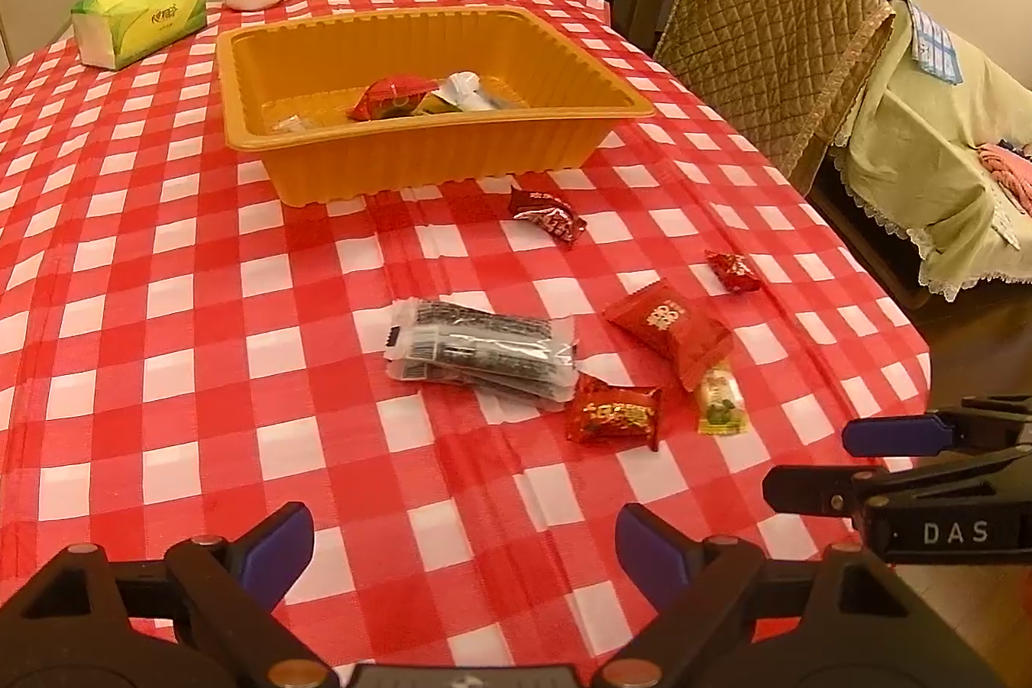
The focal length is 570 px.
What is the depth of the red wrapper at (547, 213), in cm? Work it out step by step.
Physical size: about 5.1 cm
Opposite edges: (511, 196), (584, 231)
Apparent size = sqrt((584 - 511)^2 + (231 - 196)^2) = 81 px
Distance = focal length * physical size / apparent size = 570 * 5.1 / 81 = 35.9 cm
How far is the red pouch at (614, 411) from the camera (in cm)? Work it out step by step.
Physical size: about 4.3 cm
Opposite edges: (569, 406), (659, 416)
Apparent size = sqrt((659 - 569)^2 + (416 - 406)^2) = 91 px
Distance = focal length * physical size / apparent size = 570 * 4.3 / 91 = 26.9 cm
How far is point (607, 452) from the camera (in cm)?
25.4
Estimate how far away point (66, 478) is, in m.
0.217
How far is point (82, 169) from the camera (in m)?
0.356
